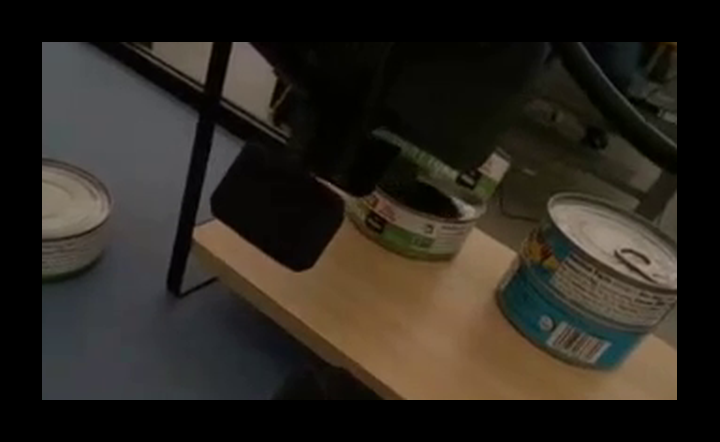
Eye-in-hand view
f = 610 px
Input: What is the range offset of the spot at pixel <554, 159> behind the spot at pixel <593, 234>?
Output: About 291.4 centimetres further away.
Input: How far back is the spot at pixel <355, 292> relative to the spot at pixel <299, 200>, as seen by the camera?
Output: About 7.2 centimetres.
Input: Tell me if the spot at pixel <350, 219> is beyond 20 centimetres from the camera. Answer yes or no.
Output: Yes
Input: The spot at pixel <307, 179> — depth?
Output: Looks like 27.1 centimetres.
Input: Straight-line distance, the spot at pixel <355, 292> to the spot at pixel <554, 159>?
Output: ~310.3 centimetres
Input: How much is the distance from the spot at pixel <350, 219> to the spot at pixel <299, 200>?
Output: It's about 13.9 centimetres.
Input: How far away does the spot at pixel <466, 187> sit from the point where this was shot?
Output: Around 37.1 centimetres.
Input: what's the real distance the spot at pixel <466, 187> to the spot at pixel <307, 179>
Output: Somewhere around 13.0 centimetres.
